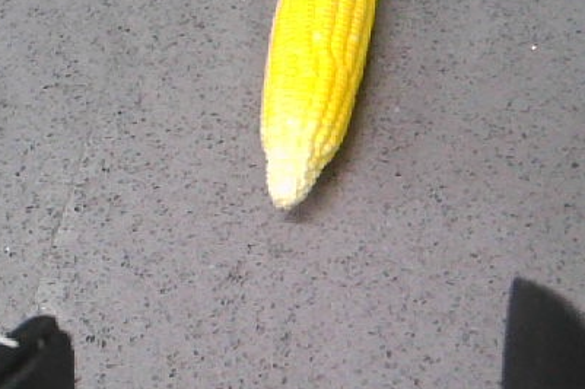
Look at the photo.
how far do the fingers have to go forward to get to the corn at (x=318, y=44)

24 centimetres

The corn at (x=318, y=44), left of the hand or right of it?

right

